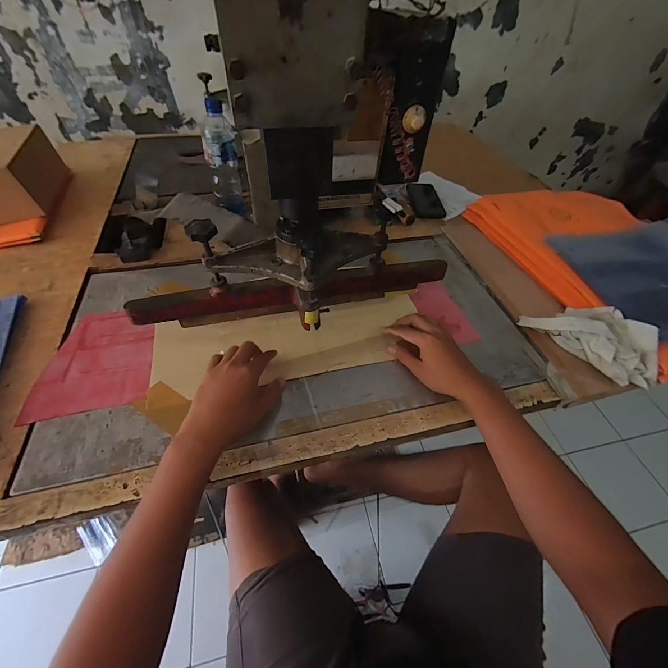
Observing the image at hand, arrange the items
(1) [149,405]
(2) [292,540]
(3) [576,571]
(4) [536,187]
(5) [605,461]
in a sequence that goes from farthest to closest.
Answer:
1. (5) [605,461]
2. (4) [536,187]
3. (2) [292,540]
4. (1) [149,405]
5. (3) [576,571]

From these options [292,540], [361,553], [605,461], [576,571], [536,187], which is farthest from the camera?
[605,461]

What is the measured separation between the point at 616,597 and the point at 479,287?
48.2 centimetres

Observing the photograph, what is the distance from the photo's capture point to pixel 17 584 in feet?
3.327

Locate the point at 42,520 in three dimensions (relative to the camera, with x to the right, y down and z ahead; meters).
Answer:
(-0.325, 0.207, 0.348)

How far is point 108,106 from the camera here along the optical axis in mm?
1367

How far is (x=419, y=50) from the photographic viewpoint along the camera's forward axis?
509 mm

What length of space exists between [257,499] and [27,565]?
1.060 meters

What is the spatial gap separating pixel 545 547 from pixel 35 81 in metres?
2.133

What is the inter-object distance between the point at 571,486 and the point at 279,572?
441mm

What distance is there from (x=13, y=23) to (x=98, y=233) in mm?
1213

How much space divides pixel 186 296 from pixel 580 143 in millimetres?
2677

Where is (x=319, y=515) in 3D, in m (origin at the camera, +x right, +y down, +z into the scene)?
(-0.055, 0.670, 1.156)

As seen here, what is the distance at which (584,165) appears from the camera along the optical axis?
215.0cm

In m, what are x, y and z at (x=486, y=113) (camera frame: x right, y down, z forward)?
(0.844, -1.221, 1.731)

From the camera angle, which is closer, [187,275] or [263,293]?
[263,293]

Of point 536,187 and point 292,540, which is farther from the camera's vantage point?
point 536,187

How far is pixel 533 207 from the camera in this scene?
2.542 feet

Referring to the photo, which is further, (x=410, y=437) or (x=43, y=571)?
(x=43, y=571)

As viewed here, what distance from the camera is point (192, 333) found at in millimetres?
515

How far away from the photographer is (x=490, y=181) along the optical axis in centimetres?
106.4

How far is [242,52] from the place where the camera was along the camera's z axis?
0.795ft

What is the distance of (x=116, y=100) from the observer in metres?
1.358
